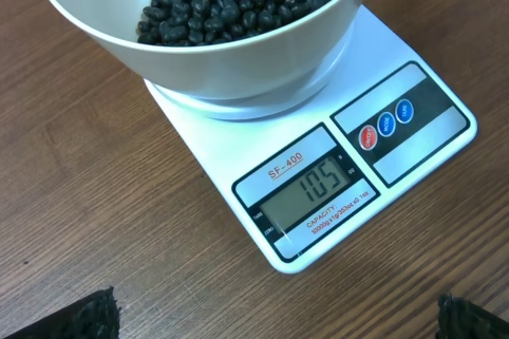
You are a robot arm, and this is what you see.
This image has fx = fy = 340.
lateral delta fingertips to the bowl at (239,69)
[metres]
0.020 m to the left
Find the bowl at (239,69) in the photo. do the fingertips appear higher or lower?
lower
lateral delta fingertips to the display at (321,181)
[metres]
0.020 m to the right
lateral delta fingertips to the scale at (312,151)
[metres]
0.015 m to the right
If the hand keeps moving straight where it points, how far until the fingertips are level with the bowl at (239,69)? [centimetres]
8.2 cm
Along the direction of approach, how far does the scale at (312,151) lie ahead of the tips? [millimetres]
121 mm
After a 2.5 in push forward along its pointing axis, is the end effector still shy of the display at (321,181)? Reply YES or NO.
YES
